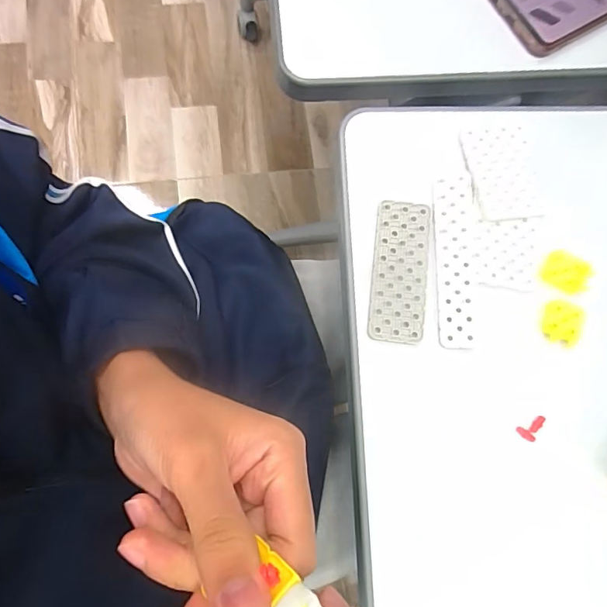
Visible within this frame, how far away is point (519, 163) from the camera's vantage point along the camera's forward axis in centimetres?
34.4

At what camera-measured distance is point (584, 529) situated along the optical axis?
11.93 inches

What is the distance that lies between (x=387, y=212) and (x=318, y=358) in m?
0.147

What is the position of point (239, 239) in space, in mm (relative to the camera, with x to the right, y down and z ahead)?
(-65, -63, 456)

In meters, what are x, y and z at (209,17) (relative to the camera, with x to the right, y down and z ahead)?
(-0.217, -0.643, 1.045)

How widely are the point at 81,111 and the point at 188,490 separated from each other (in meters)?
1.048

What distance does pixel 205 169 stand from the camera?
1.014 meters

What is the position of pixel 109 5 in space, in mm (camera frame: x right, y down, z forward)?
(-446, -678, 1038)

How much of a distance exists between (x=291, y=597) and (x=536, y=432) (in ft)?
0.762

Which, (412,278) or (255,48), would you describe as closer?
(412,278)

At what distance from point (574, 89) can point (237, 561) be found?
0.426 metres

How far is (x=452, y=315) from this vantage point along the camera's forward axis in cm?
31.8

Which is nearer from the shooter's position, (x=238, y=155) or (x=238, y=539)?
(x=238, y=539)

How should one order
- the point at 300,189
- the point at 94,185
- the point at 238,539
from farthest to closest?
the point at 300,189 → the point at 94,185 → the point at 238,539

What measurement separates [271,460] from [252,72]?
1047 millimetres

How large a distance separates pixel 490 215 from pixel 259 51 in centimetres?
91.7

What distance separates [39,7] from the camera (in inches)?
39.54

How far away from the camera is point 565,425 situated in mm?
315

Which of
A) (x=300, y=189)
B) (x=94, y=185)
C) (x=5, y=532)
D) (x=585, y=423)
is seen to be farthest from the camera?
(x=300, y=189)

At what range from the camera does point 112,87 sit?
98.7 centimetres

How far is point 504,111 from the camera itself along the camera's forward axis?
360mm

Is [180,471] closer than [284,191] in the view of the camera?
Yes

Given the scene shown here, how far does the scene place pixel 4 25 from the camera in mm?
1017
